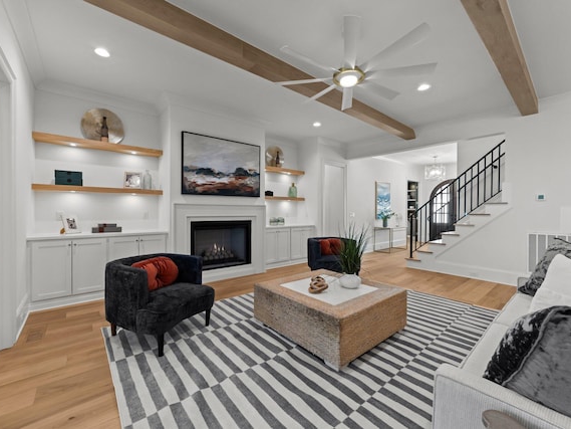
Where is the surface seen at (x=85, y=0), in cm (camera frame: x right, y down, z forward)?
(-135, -145, 177)

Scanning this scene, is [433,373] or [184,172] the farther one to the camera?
[184,172]

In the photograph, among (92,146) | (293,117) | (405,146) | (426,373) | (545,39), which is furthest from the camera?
(405,146)

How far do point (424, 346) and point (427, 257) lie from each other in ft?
10.8

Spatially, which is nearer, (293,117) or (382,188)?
(293,117)

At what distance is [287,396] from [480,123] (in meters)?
5.03

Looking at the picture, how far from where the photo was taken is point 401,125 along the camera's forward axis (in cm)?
504

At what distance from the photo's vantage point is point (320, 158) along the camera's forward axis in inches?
241

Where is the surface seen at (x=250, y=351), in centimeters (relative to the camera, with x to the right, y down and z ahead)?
(-29, 112, 221)

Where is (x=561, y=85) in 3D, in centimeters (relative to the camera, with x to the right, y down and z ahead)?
(355, -166, 361)

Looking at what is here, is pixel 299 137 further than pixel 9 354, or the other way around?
pixel 299 137

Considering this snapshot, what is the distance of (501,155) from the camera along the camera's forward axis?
205 inches

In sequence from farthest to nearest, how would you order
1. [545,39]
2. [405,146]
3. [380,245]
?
[380,245] > [405,146] > [545,39]

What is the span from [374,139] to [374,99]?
2182 mm

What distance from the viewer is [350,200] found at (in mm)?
7115

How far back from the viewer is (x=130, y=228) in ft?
13.1

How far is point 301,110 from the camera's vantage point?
173 inches

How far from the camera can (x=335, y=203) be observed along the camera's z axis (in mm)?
6663

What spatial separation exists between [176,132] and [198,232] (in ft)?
5.16

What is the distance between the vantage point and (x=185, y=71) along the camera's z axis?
3129 mm

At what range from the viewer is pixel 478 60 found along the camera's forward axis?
3.00m

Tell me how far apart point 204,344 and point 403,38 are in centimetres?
288

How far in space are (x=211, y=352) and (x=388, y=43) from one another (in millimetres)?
3241
